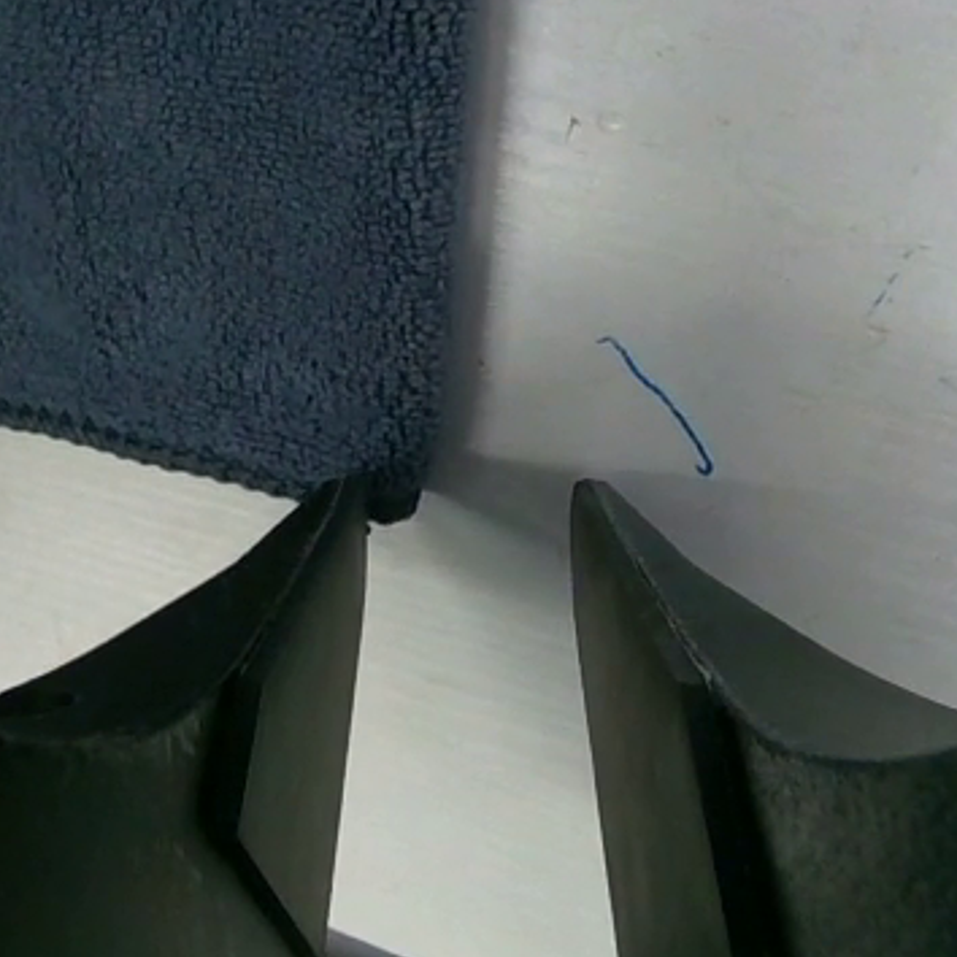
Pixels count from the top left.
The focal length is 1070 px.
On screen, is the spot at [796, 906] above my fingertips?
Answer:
No.
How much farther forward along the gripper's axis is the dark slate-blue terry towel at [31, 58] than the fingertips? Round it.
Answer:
Roughly 4 cm.
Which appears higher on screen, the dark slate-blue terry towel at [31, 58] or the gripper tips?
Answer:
The dark slate-blue terry towel at [31, 58].
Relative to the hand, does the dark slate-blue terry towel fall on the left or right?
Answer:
Left.
